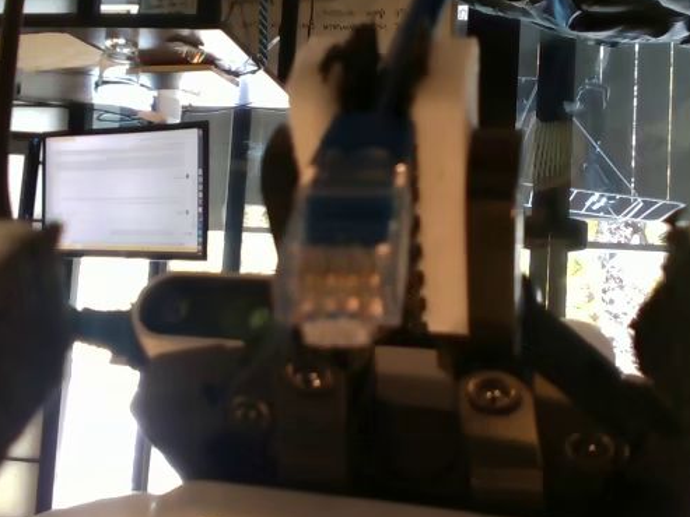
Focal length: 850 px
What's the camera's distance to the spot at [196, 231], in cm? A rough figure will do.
~188 cm
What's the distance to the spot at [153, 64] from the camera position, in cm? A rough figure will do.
~181 cm
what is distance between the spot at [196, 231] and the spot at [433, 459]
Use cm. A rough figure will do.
~176 cm
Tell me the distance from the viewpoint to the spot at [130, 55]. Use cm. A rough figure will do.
~176 cm
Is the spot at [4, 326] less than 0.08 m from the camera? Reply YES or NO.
NO
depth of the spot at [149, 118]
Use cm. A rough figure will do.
~208 cm
